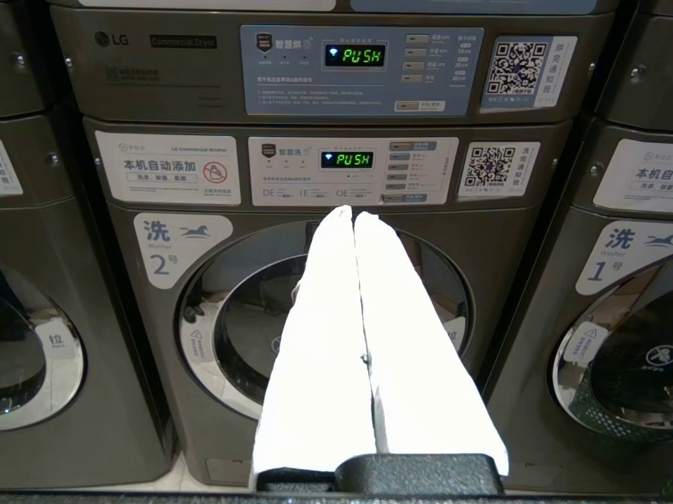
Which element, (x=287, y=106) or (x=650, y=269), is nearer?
(x=287, y=106)

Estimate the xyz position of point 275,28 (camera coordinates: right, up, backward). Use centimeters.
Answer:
(-6.9, 24.8, -50.7)

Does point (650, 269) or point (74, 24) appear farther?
point (650, 269)

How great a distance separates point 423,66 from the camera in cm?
54.9

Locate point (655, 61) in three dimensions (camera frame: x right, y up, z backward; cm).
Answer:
(38.3, 23.0, -57.4)

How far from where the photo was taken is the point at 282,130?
582 mm

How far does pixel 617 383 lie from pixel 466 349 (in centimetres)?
31.4

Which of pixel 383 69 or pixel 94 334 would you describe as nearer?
pixel 383 69

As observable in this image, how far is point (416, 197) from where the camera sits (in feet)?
2.17

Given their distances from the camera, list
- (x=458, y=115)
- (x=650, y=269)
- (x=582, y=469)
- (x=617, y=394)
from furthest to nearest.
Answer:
(x=582, y=469) > (x=617, y=394) > (x=650, y=269) > (x=458, y=115)

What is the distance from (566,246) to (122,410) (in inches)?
36.22

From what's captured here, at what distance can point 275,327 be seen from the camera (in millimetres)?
821

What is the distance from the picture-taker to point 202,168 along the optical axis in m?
0.61

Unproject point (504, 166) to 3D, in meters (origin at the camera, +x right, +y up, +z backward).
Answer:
(0.232, 0.119, -0.654)

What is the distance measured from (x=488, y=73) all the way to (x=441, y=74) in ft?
0.20

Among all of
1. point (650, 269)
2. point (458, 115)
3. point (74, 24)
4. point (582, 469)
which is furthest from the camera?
point (582, 469)

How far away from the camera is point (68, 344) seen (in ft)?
2.66

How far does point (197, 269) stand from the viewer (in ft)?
2.35

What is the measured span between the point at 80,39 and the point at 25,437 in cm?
90.0

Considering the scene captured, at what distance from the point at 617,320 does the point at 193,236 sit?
2.390 ft

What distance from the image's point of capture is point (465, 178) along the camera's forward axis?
65.8 cm

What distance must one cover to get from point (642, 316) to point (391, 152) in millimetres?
551

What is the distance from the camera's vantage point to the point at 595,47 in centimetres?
57.5
